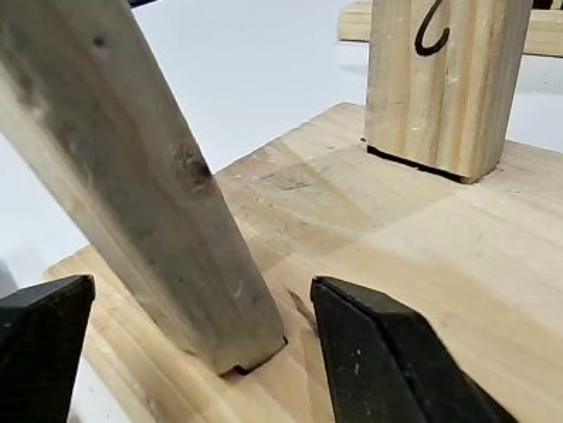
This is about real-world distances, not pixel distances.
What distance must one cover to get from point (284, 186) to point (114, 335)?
0.232 feet

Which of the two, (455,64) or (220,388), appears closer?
(220,388)

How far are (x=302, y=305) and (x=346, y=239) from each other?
2.5 cm

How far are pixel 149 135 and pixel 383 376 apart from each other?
0.051 meters

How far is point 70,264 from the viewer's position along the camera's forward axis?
0.144 meters

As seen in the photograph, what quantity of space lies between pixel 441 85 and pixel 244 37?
0.268 meters

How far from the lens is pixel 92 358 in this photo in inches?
4.25

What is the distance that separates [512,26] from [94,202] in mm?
113

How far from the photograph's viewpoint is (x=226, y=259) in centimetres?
8.1

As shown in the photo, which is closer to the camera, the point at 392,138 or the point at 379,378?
the point at 379,378

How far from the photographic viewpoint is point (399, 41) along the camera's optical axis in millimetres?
132

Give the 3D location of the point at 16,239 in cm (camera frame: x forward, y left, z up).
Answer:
(17.1, 11.4, -1.1)

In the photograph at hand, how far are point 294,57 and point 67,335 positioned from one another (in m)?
0.275

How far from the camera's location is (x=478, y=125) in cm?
13.0

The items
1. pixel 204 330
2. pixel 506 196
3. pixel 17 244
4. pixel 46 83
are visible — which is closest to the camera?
pixel 46 83

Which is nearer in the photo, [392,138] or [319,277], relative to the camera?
[319,277]

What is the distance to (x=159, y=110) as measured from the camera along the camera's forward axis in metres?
0.064

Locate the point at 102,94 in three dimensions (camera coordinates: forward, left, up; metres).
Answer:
(0.057, 0.024, 0.016)

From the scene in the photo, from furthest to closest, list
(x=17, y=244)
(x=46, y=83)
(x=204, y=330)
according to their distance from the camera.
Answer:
(x=17, y=244) → (x=204, y=330) → (x=46, y=83)

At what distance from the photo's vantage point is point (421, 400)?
59 millimetres

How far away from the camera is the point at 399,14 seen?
129mm

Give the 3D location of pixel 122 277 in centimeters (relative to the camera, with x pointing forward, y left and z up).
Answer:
(8.0, 3.1, -1.3)

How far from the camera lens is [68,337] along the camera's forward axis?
81 mm
